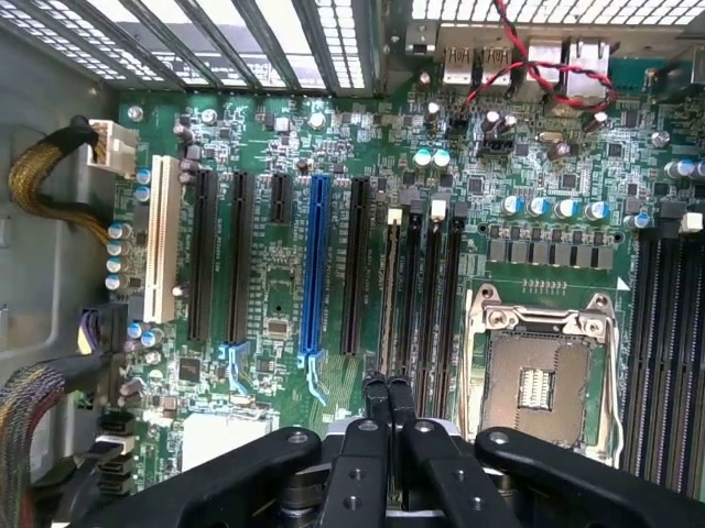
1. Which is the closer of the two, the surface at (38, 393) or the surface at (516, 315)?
The surface at (38, 393).
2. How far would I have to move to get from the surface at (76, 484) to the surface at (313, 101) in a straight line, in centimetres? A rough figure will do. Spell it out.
Twenty-two centimetres.
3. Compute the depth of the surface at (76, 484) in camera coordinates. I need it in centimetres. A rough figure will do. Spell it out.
Twenty-one centimetres.
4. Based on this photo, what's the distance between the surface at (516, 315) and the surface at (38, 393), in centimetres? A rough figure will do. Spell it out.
Twenty-one centimetres.
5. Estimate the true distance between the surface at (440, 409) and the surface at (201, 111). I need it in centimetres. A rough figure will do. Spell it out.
Twenty centimetres.
